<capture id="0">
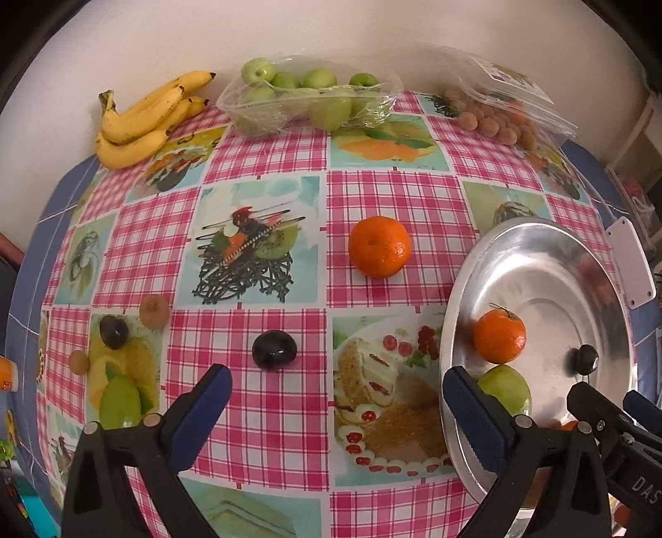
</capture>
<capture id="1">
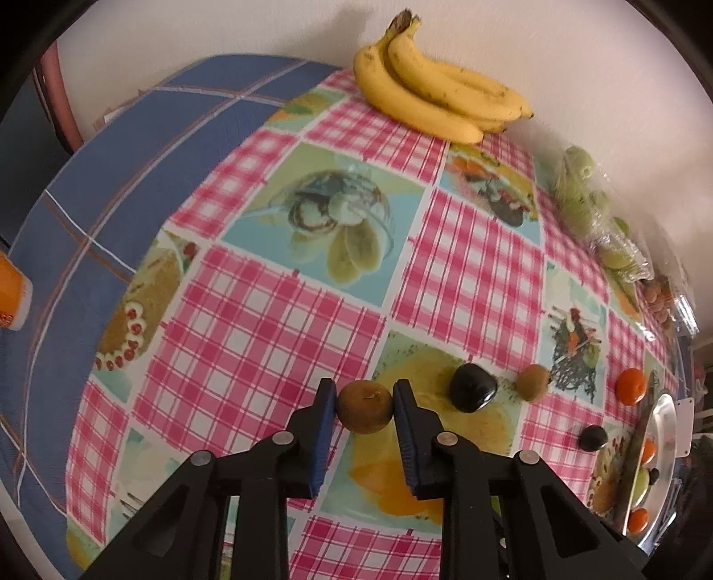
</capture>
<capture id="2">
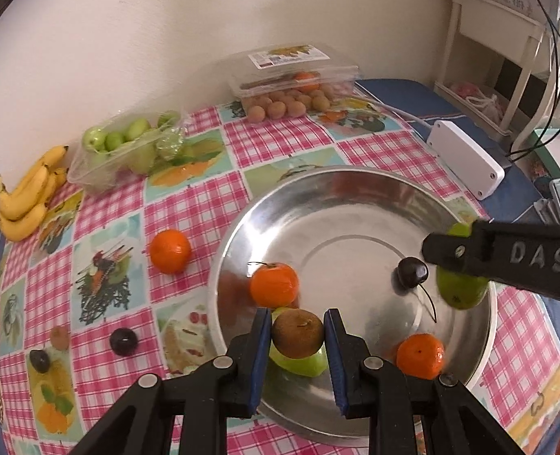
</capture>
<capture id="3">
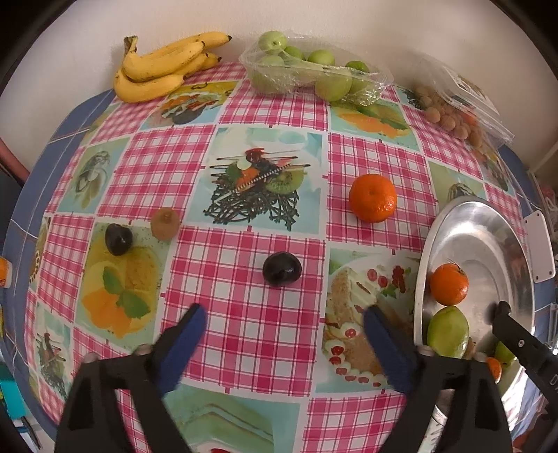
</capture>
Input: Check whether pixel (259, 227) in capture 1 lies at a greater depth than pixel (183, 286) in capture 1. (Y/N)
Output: Y
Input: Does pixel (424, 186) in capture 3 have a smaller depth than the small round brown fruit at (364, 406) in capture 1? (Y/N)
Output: N
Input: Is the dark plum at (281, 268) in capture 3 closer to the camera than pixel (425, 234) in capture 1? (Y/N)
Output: Y
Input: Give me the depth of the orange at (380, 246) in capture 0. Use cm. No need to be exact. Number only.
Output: 15
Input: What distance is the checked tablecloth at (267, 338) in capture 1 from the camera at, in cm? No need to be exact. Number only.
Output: 15
